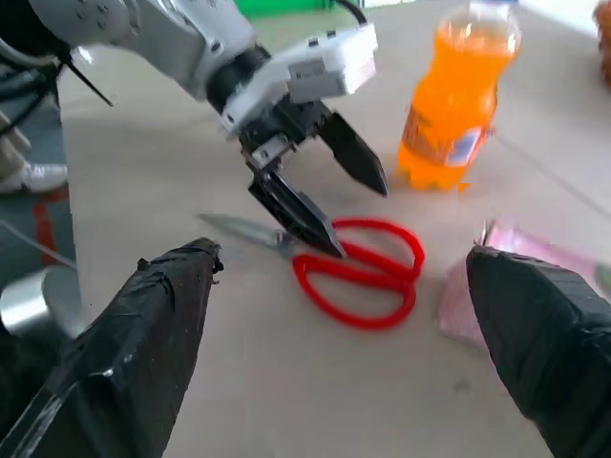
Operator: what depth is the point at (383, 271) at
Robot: The point at (383, 271) lies at roughly 249 mm from the camera.
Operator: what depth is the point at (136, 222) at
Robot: The point at (136, 222) lies at roughly 271 mm from the camera.
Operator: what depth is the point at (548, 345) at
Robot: The point at (548, 345) lies at roughly 67 mm from the camera.
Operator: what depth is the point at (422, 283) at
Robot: The point at (422, 283) lies at roughly 243 mm from the camera.
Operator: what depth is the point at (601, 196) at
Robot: The point at (601, 196) lies at roughly 312 mm from the camera.
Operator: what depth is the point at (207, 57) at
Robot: The point at (207, 57) lies at roughly 237 mm from the camera.
